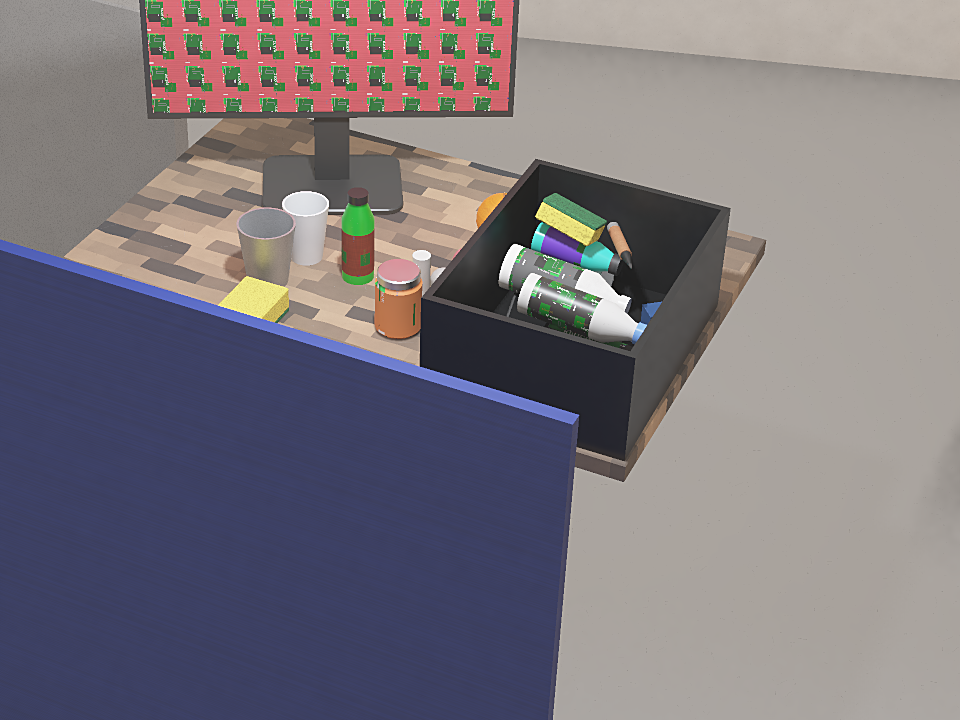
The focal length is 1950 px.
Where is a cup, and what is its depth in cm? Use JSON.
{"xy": [308, 225], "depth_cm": 286.7}
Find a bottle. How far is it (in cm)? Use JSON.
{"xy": [576, 311], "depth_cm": 259.7}
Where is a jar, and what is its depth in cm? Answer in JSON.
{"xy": [398, 298], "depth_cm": 272.8}
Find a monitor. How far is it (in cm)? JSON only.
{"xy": [329, 75], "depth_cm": 297.6}
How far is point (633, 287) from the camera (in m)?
2.899
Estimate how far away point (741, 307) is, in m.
4.178
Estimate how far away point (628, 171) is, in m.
4.614
